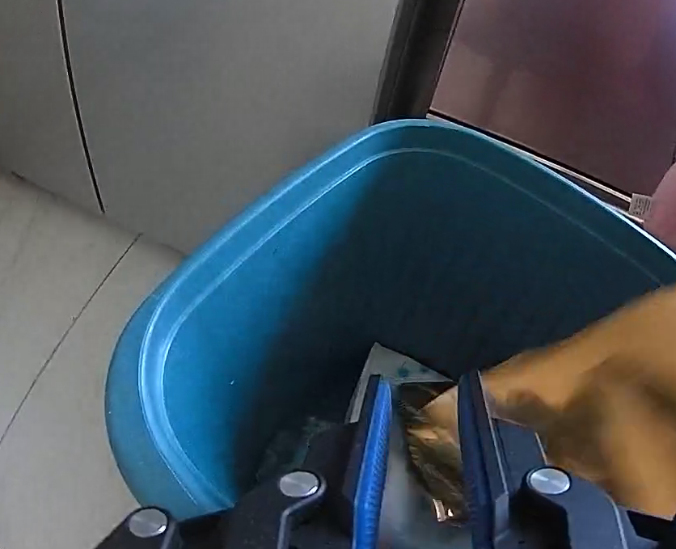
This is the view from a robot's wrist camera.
What's the distance from my viewpoint to the surface at (492, 313) in centimeters? A rough figure will do. The surface at (492, 313) is at a depth of 23 cm.
nearer the camera? the surface at (547, 94) or the surface at (4, 338) Looking at the surface at (547, 94) and the surface at (4, 338), the camera sits closer to the surface at (547, 94).
Tell me the distance from the viewpoint to the surface at (648, 31). In centimeters, please. A rough figure will do. The surface at (648, 31) sits 41 cm from the camera.
For this image, determine the depth of the surface at (158, 54). In centimeters, please. A rough figure will do. By my estimate, the surface at (158, 54) is 56 cm from the camera.
Estimate the camera's range to the surface at (157, 162). In centimeters, please. A rough figure will do. The distance from the camera to the surface at (157, 162) is 71 cm.
need distance the surface at (158, 54) to the surface at (492, 313)
In centimeters, please. A rough figure will do. Measured in 3D, the distance from the surface at (158, 54) to the surface at (492, 313) is 54 cm.
what's the real distance the surface at (157, 162) to the surface at (547, 94)
In centimeters, please. A rough figure will do. The straight-line distance between the surface at (157, 162) and the surface at (547, 94) is 56 cm.
